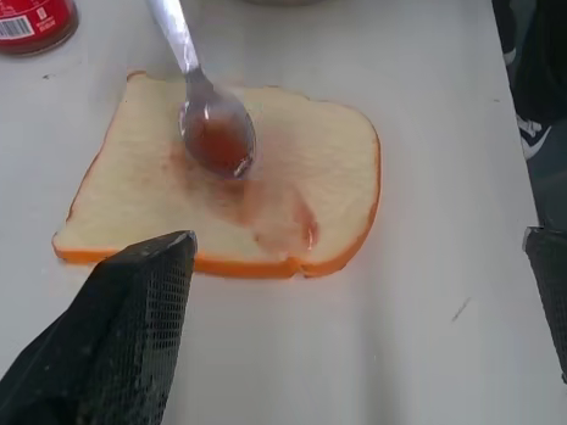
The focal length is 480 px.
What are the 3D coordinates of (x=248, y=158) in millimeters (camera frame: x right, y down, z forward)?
(-15, -24, 215)

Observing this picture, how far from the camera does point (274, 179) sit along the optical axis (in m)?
0.22

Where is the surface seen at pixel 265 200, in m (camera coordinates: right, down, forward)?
(-0.008, -0.005, 0.215)

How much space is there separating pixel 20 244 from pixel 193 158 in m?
0.08

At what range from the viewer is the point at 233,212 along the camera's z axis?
21.3 cm

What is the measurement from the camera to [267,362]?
0.19 m

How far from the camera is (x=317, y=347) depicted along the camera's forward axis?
0.627 ft

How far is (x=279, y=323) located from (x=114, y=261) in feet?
0.41

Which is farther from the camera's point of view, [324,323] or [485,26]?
[485,26]

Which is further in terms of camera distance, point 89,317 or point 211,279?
point 211,279

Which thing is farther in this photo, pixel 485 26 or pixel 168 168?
pixel 485 26

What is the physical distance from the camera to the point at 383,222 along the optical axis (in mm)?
222

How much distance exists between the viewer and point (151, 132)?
0.782 ft

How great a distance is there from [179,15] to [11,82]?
14.3 centimetres

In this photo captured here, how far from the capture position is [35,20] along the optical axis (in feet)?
0.89

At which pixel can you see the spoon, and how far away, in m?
(195, 91), 0.195 m

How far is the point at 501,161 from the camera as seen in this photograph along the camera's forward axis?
24.0 cm

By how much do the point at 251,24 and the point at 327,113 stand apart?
0.319ft
